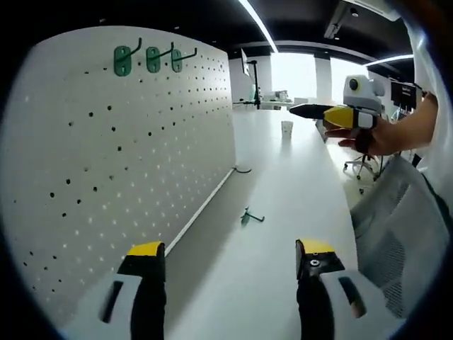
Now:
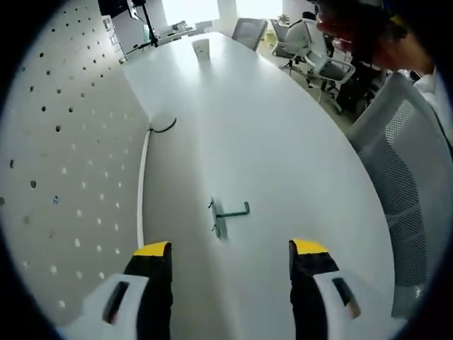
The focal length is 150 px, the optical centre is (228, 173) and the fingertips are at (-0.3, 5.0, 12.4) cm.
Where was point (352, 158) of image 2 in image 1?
[346, 221]
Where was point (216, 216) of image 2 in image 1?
[246, 213]
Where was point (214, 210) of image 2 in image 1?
[246, 211]
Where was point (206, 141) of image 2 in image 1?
[262, 186]
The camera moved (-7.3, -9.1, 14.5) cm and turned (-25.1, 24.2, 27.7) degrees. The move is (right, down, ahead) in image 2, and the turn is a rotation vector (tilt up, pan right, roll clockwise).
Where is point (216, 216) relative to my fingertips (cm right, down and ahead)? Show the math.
Match in image 1: (246, 213)
Lens distortion: small
Without the rotation = (246, 213) rotated by (25.1, -24.2, -27.7) degrees = (184, 150)
Disparity in y = 150 − 216 = -66 px
Pixels from centre = 150 − 173 = -23 px
Depth = (focal length × move down − pixels from centre × move ahead) / disparity = (150 × (-9.1) − (-23) × 14.5) / (-66) = (-1365 − (-333.5)) / (-66) = -1031.5 / (-66) = 15.6 cm
Right of the camera ≈ -1.3 cm
Down from the camera ≈ 4.7 cm
From the fingertips = (right, down, depth) − fingertips = (-1.3, 4.7, 15.6) − (-0.3, 5.0, 12.4) = (-1.0, -0.3, 3.2) cm
Between the fingers? no
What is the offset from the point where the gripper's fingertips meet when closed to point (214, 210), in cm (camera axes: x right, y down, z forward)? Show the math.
Match in image 1: (246, 211)
Lens distortion: small
Without the rotation = (246, 211) rotated by (25.1, -24.2, -27.7) degrees = (183, 149)
Disparity in y = 149 − 210 = -61 px
Pixels from centre = 149 − 173 = -24 px
Depth = (focal length × move down − pixels from centre × move ahead) / disparity = (150 × (-9.1) − (-24) × 14.5) / (-61) = (-1365 − (-348)) / (-61) = -1017 / (-61) = 16.7 cm
Right of the camera = (x − centre x) × depth / focal length = (214 − 228) × 16.7 / 150 = -1.6 cm
Down from the camera = (y − centre y) × depth / focal length = (210 − 173) × 16.7 / 150 = 4.1 cm
From the fingertips = (right, down, depth) − fingertips = (-1.6, 4.1, 16.7) − (-0.3, 5.0, 12.4) = (-1.3, -0.9, 4.3) cm
Between the fingers? no
